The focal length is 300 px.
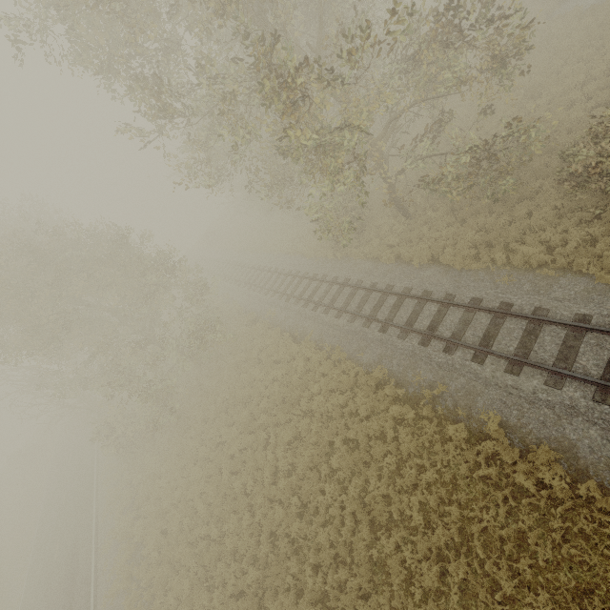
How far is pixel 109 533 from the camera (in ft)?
62.1

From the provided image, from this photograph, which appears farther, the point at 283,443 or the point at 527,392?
the point at 283,443

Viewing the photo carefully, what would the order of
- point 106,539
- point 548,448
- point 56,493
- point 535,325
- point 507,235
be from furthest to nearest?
1. point 56,493
2. point 106,539
3. point 507,235
4. point 535,325
5. point 548,448

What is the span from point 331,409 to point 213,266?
26464 millimetres

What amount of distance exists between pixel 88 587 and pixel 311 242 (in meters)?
25.3

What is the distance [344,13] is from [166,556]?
28.2m

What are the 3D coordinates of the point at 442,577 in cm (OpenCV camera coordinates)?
(374, 740, 829)

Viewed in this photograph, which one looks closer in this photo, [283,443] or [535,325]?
[535,325]

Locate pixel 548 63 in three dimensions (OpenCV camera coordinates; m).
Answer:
(14.36, -14.25, 17.98)

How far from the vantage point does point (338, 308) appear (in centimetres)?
1611

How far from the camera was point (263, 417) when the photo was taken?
51.9 ft

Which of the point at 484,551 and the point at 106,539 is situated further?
the point at 106,539

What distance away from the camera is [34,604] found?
1930 centimetres

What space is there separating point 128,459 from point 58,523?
327 inches

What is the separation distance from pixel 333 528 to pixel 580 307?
1072 centimetres

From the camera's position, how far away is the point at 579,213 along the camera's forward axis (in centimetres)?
1134

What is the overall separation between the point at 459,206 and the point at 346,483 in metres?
14.2

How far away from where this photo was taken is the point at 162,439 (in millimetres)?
20891

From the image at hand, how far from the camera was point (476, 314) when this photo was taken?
11.3 m

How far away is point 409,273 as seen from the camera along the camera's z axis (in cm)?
1485

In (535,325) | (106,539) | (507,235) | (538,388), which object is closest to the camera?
(538,388)

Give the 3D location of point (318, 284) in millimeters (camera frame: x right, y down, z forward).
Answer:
(860, -1274, 18969)

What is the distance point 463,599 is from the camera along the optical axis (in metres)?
7.79
